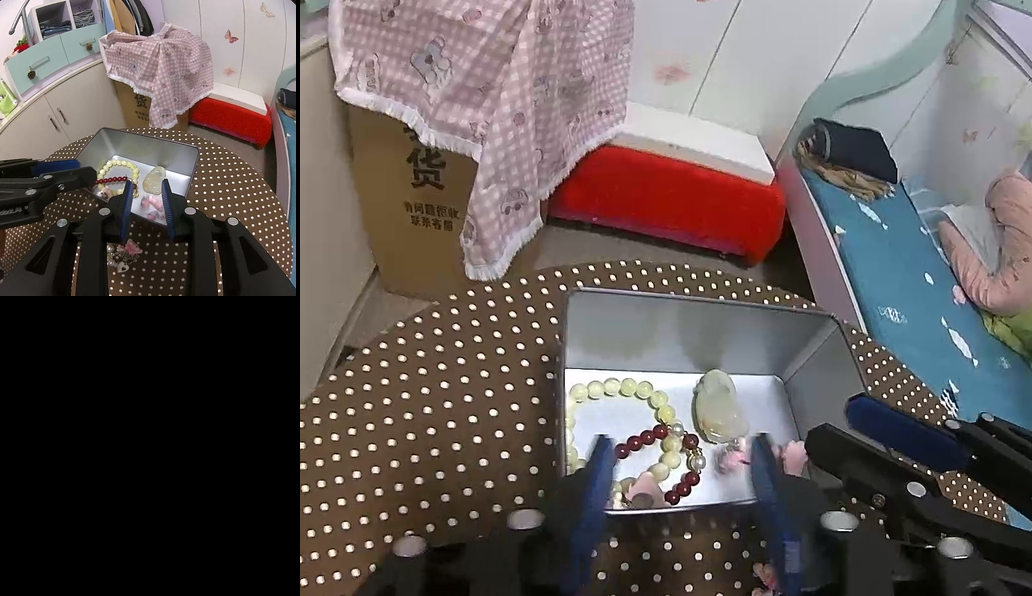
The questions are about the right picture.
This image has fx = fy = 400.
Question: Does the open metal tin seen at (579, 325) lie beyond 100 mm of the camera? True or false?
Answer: True.

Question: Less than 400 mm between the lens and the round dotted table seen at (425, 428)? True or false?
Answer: True.

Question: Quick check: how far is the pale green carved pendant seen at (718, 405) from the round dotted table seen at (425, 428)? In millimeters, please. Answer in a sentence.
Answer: Between the pale green carved pendant seen at (718, 405) and the round dotted table seen at (425, 428), the distance is 162 mm.

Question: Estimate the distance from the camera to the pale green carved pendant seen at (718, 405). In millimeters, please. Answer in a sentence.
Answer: The distance from the camera to the pale green carved pendant seen at (718, 405) is 218 mm.

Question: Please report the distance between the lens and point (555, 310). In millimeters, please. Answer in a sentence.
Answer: In camera coordinates, point (555, 310) has a depth of 243 mm.

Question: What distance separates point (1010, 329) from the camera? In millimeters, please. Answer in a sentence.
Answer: From the viewpoint of this photo, point (1010, 329) is 981 mm away.

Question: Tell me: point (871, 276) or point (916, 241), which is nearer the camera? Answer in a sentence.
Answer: When point (871, 276) and point (916, 241) are compared by distance to the camera, the closer is point (871, 276).

